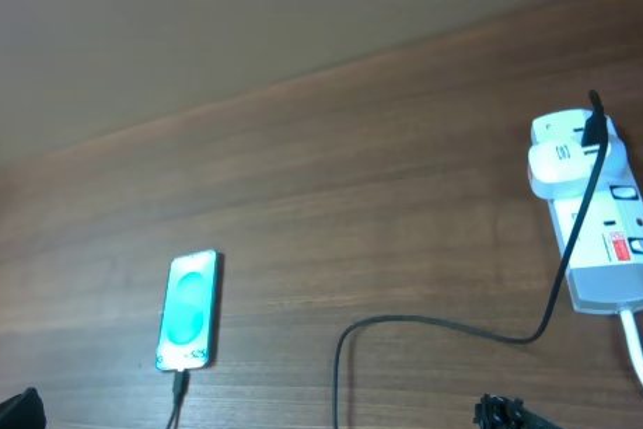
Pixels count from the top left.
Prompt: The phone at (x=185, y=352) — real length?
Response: 5.7 inches

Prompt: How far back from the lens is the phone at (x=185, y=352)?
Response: 19.6 inches

